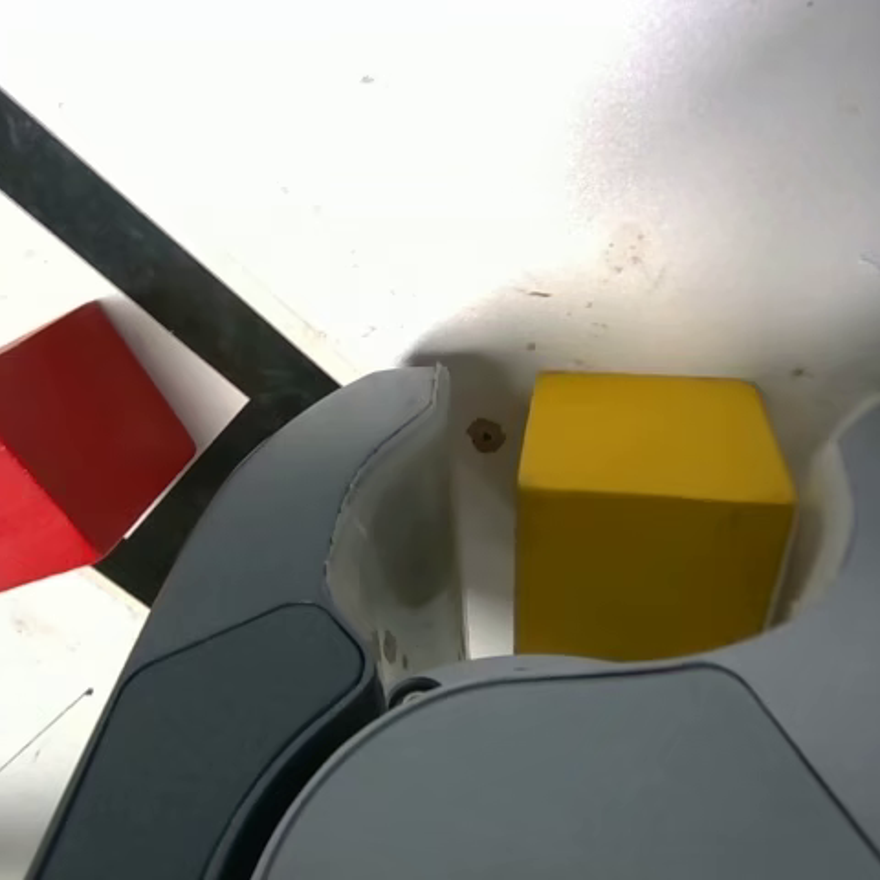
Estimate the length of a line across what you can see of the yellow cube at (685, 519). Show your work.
Physical span: about 3.9 cm
Opposite edges: (515, 513), (792, 523)
Span in the image = sqrt((792 - 515)^2 + (523 - 513)^2) = 277 px
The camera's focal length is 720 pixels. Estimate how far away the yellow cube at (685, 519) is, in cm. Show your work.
Depth = focal length * physical span / span in the image = 720 * 3.9 / 277 = 10.1 cm
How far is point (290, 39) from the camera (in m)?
0.12
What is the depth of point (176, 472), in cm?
15.7
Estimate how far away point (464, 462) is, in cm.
15.5
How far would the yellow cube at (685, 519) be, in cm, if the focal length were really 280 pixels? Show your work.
Depth = focal length * physical span / span in the image = 280 * 3.9 / 277 = 3.9 cm
